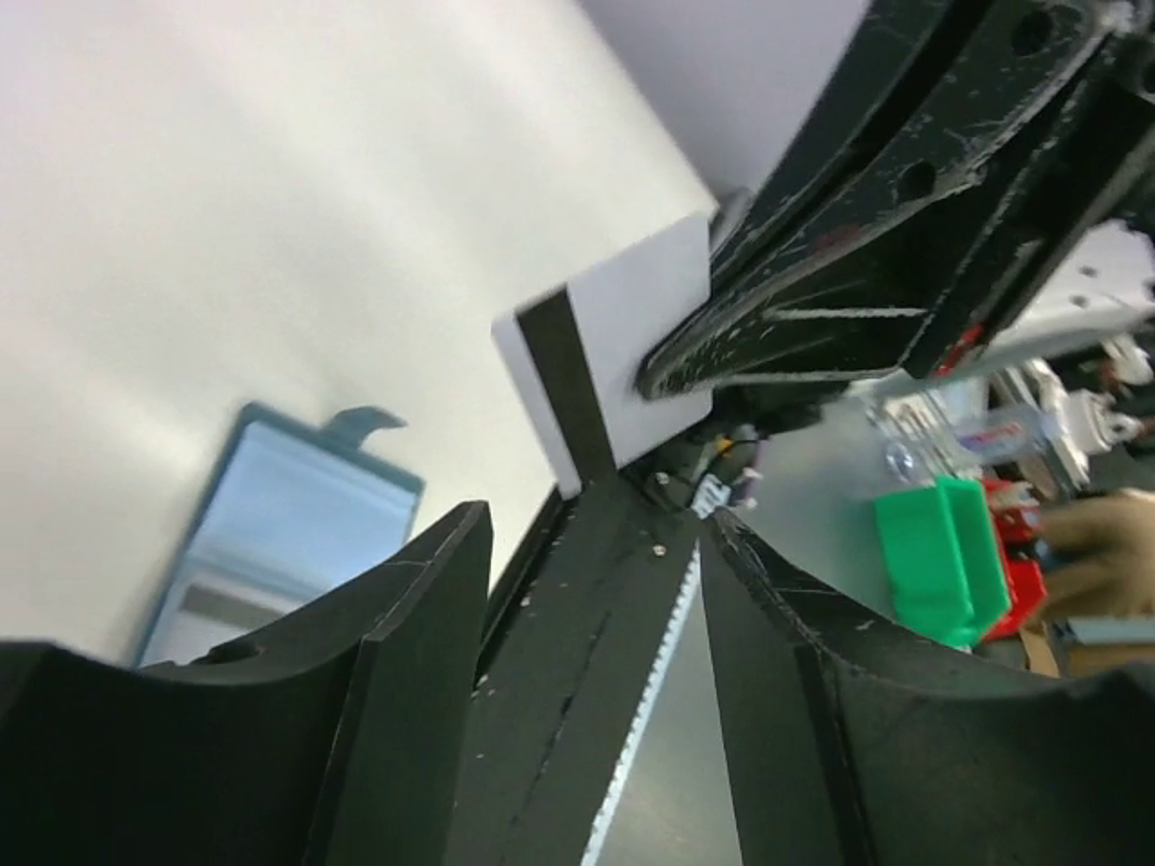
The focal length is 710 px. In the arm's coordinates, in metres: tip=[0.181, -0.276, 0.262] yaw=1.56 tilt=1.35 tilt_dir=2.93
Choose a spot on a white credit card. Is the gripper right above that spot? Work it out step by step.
White credit card: at (571, 347)
Spot straight below the gripper: (239, 634)
Gap right in the image ≈ -0.005 m, ignoring height (the point only appears right of the landing spot because of the viewpoint)
Gap up in the image ≈ 0.041 m
Image right, in the arm's axes = (cos(yaw), sin(yaw)) = (cos(1.56), sin(1.56)) = (0.011, 1.000)
Image up, in the arm's axes = (-sin(yaw), cos(yaw)) = (-1.000, 0.011)
Move = gap right × image right + gap up × image up = -0.005 × (0.011, 1.000) + 0.041 × (-1.000, 0.011) = (-0.041, -0.005) m
New position = tip + move = (0.181, -0.276) + (-0.041, -0.005) = (0.140, -0.281) m
Distance to move = √((-0.041)² + (-0.005)²) = 0.041 m
Lined up (within 0.02 m)? 0.041 ≥ 0.02, so no
